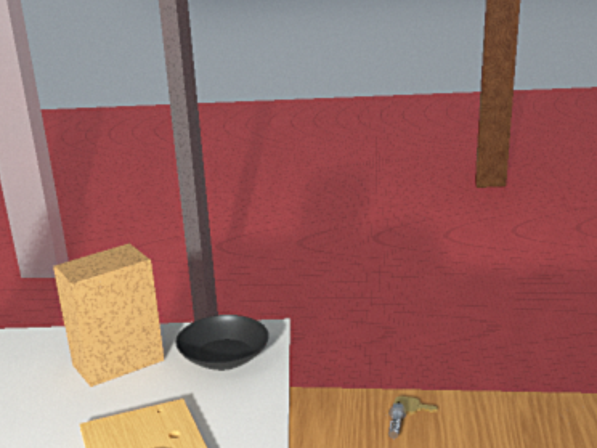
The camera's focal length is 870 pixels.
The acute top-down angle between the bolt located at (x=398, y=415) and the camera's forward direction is 13 degrees.
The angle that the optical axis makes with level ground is 23 degrees.
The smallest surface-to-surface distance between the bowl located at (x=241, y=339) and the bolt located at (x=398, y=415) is 6.2 inches.
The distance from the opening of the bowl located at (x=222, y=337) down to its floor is 0.8 inches.
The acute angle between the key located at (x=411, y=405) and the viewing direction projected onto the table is 72 degrees.
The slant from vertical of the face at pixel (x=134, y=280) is 0 degrees.
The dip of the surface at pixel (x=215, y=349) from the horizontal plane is 1 degree.
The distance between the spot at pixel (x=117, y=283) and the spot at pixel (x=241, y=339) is 6.7 inches.
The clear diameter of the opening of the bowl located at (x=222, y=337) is 4.1 inches.
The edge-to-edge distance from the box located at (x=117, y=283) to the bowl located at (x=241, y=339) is 0.6 inches.
